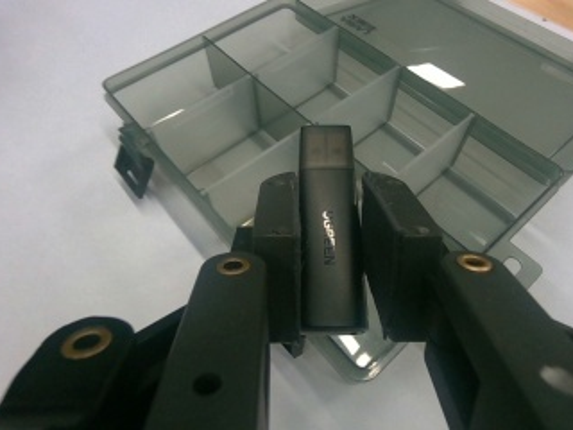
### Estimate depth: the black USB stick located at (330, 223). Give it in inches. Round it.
4 in

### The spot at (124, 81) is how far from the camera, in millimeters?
211 mm

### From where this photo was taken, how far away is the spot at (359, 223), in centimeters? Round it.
11 cm

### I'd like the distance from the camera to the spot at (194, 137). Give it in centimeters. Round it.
21 cm

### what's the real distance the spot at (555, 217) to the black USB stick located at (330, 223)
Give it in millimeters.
159 mm

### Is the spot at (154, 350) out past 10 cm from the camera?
no

